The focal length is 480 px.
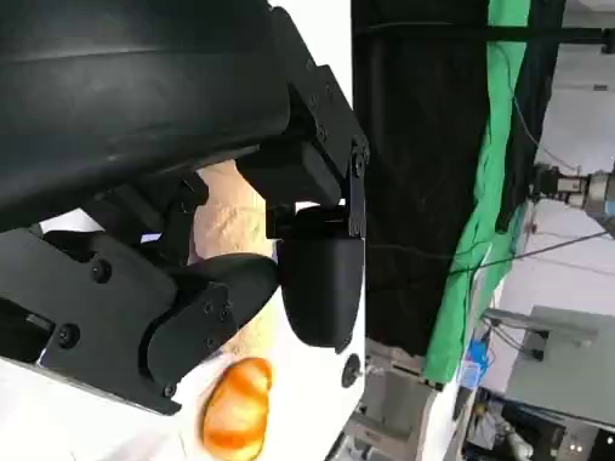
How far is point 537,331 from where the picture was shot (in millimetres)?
1522

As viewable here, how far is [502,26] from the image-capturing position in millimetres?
821

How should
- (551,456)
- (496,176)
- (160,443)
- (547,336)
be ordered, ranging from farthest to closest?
(551,456), (547,336), (496,176), (160,443)

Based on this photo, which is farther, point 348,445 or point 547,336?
point 348,445

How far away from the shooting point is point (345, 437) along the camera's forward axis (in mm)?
2290

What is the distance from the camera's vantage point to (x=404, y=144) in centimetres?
96.7

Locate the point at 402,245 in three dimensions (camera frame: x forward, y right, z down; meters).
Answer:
(1.038, 0.203, 0.034)

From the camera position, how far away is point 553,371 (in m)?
1.338

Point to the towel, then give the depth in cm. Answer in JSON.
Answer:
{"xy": [228, 215], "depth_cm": 41.4}

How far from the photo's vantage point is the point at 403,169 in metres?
0.983

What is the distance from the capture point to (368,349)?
3.850 ft

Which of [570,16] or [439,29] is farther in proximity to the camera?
[570,16]

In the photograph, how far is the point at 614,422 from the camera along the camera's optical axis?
1123 millimetres

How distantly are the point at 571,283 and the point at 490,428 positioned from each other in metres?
0.963

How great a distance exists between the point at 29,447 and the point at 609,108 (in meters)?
2.091

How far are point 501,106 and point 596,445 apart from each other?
5.548 meters

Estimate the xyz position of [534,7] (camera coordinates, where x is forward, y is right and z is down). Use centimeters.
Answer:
(101.6, 47.1, -46.4)

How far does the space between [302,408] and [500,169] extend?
69.5 cm
